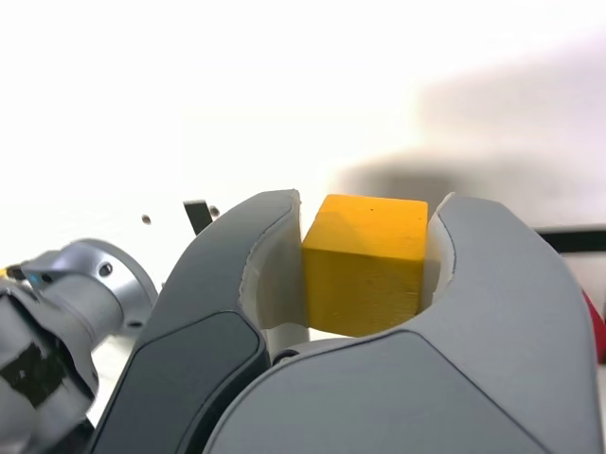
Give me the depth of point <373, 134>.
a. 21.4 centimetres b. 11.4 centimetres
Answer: a.
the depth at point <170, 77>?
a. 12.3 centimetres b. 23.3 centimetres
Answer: b.
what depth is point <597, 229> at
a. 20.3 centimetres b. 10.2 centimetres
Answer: a.
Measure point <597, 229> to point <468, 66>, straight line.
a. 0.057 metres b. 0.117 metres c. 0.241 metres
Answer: b.
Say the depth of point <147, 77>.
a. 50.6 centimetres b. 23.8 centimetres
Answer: b.
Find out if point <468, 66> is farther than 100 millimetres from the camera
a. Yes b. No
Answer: a.
